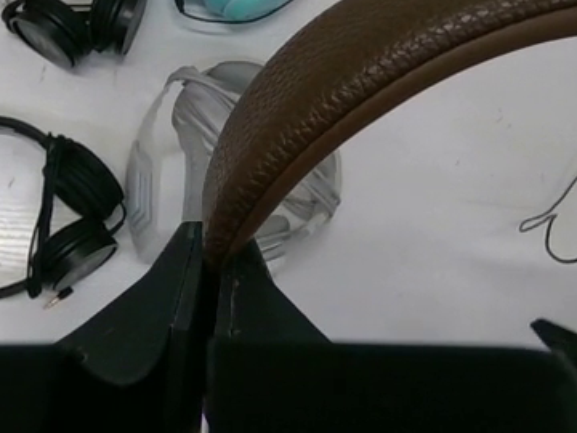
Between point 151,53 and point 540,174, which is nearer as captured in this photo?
point 151,53

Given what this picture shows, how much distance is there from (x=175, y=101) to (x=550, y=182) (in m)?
0.46

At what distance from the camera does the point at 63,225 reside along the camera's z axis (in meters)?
0.53

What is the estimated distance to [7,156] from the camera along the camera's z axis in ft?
1.72

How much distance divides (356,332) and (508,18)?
1.854 feet

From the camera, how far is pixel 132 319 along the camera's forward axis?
89mm

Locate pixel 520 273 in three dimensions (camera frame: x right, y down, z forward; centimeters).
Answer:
(25.6, 6.2, 72.2)

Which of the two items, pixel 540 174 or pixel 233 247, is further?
pixel 540 174

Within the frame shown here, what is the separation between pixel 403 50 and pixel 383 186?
1.882ft

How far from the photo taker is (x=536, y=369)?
3.5cm

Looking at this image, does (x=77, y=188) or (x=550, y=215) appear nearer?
(x=77, y=188)

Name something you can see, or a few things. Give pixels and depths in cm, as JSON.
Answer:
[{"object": "headband", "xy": [452, 20], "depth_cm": 9.6}]

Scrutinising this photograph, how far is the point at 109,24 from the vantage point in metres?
0.51

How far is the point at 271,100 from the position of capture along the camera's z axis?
0.11 metres

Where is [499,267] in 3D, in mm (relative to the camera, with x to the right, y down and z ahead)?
(230, 54, 712)

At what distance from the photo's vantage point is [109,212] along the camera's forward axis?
51.1 cm

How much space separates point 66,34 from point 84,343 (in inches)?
18.67

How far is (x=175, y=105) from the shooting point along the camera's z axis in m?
0.52
